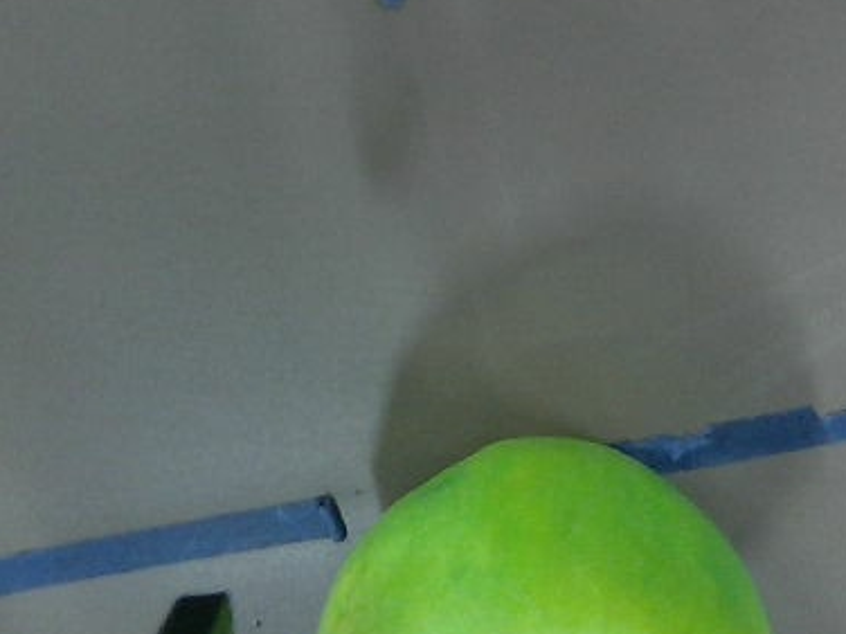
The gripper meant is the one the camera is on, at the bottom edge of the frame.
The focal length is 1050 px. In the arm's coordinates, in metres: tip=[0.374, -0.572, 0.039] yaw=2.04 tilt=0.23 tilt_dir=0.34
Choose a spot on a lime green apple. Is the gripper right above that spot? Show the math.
Lime green apple: at (545, 617)
Where the gripper would land: (545, 612)
Error right in the image ≈ 0.000 m
Error up in the image ≈ 0.004 m
Image right, in the arm's axes = (cos(yaw), sin(yaw)) = (cos(2.04), sin(2.04)) = (-0.452, 0.892)
Image up, in the arm's axes = (-sin(yaw), cos(yaw)) = (-0.892, -0.452)
Move = error right × image right + error up × image up = 0.000 × (-0.452, 0.892) + 0.004 × (-0.892, -0.452) = (-0.004, -0.002) m
Target = tip + move = (0.374, -0.572) + (-0.004, -0.002) = (0.370, -0.574) m
Length of the move = √((-0.004)² + (-0.002)²) = 0.004 m
Lined up (within 0.02 m)? 0.004 < 0.02, so yes
